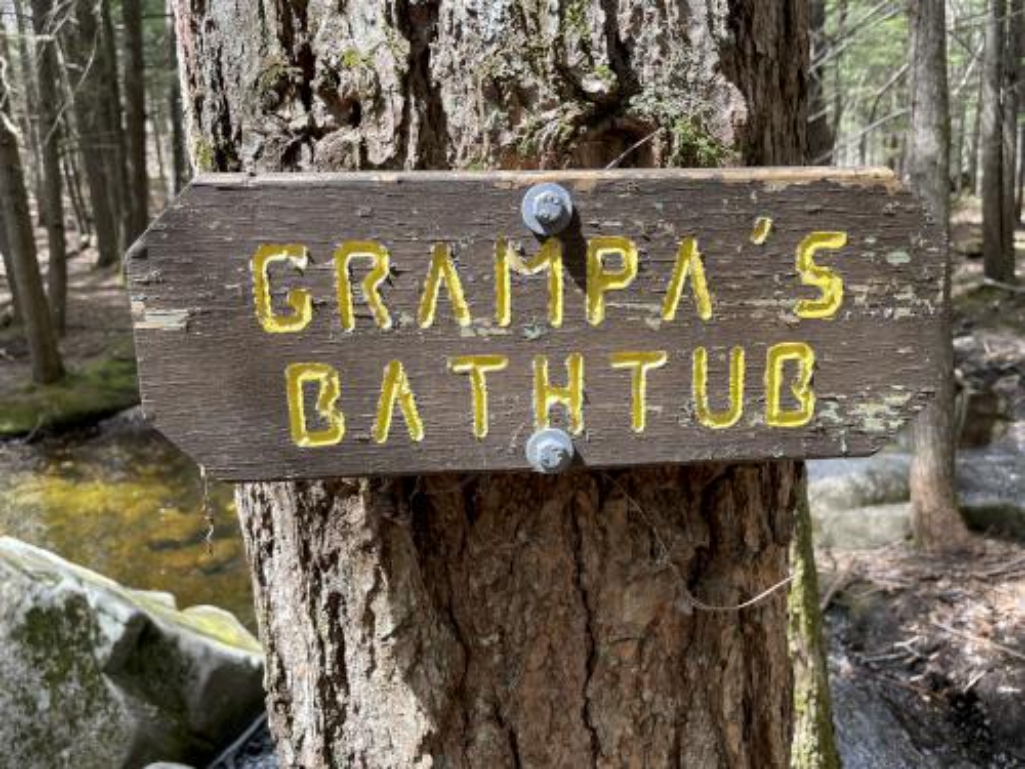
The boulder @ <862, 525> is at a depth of 4.945 meters.
